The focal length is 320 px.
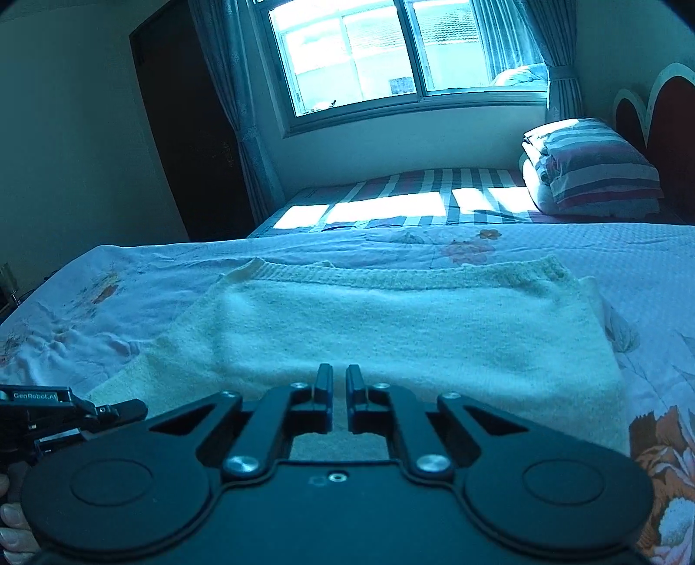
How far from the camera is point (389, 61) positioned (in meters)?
1.504

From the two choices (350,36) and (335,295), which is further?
(350,36)

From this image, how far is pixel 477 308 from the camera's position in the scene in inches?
9.37

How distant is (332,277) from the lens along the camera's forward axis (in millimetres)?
329

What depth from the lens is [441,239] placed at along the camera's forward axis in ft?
1.190

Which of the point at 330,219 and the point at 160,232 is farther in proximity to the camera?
the point at 160,232

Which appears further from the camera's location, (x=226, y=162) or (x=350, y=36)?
(x=226, y=162)

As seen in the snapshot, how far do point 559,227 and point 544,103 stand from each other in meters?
1.577

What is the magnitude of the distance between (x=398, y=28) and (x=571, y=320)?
1.924 metres

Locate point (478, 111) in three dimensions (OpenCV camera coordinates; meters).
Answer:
(0.740, -0.986, 1.421)

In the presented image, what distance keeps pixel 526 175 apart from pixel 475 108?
51.8 centimetres

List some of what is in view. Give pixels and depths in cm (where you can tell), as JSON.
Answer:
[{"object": "window", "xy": [382, 51]}, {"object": "pale knitted sweater", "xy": [391, 321], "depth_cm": 25.0}, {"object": "flowered bed sheet", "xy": [565, 247], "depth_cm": 28.1}, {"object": "dark door", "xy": [186, 131], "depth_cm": 200.8}, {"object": "red headboard", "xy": [669, 109]}]

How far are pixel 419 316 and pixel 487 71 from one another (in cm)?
221.5

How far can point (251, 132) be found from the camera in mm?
1773

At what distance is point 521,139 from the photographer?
1405 mm

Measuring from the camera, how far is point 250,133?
69.73 inches

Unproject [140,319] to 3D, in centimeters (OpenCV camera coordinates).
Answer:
(-26.8, 3.1, 37.8)

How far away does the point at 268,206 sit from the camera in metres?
1.969
